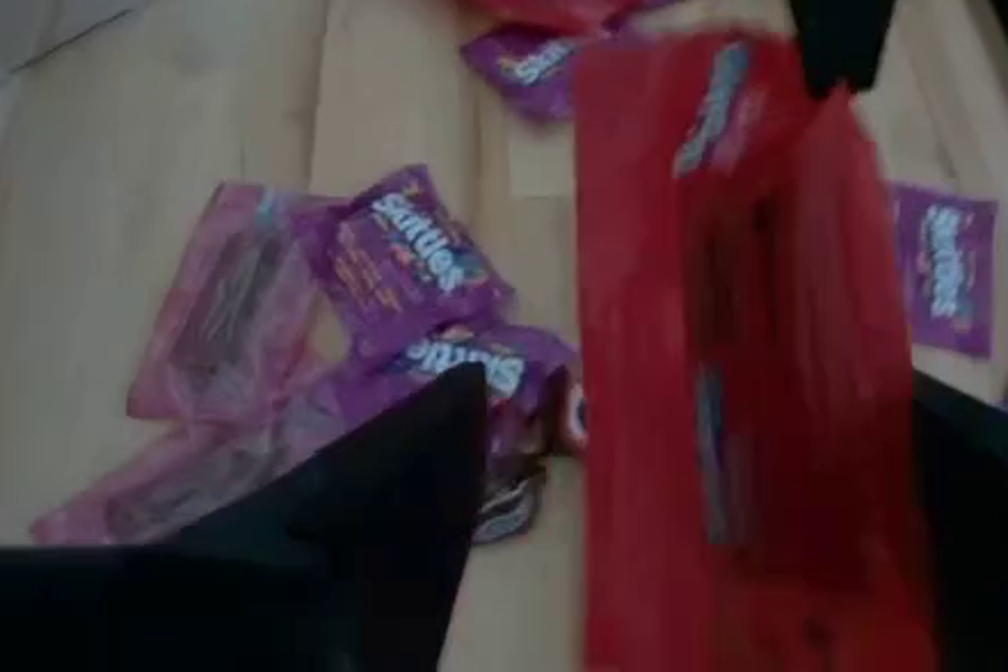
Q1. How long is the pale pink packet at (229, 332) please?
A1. 105 mm.

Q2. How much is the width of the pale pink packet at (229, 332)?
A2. 61 mm.

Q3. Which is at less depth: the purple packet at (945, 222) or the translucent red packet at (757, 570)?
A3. The translucent red packet.

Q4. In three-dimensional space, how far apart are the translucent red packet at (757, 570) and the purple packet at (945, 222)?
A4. 309 mm.

